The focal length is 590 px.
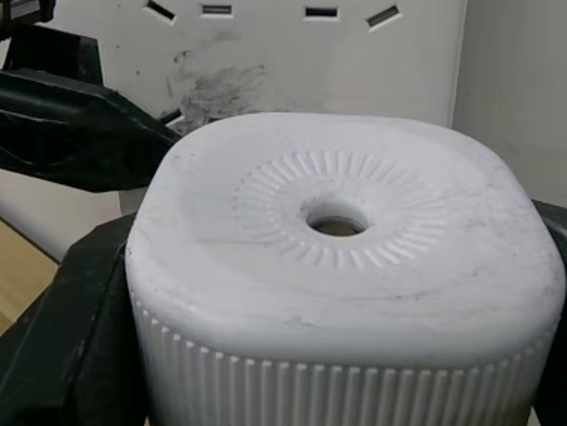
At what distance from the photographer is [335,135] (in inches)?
3.88

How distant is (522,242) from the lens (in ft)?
0.24

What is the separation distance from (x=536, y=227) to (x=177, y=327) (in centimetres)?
4.8

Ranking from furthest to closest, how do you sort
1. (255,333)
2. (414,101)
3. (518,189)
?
(414,101) > (518,189) > (255,333)

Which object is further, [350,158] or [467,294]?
[350,158]

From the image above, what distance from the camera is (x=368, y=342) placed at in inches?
2.44

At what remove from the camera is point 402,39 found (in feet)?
0.40

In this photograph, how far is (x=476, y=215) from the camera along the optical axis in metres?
0.08

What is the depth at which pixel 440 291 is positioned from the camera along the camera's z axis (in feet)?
0.22

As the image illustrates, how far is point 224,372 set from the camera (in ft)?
0.21

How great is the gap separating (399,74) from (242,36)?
1.40 inches

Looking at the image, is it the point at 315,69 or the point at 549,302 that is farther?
the point at 315,69

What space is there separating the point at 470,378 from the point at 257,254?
27 mm

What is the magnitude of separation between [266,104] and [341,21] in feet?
0.08

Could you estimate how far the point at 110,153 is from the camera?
0.14m

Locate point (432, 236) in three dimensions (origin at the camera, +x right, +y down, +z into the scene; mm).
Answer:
(19, 3, 76)

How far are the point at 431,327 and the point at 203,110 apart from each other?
90mm

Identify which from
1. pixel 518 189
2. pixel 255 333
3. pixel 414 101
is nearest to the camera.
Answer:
pixel 255 333

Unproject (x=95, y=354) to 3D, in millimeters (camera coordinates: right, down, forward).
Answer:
(-20, 15, 64)

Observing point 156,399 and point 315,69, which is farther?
point 315,69

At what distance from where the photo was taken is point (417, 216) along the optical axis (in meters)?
0.08

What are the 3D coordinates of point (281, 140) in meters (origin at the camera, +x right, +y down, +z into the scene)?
(0.000, -0.012, 0.098)

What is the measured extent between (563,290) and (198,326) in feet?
0.14
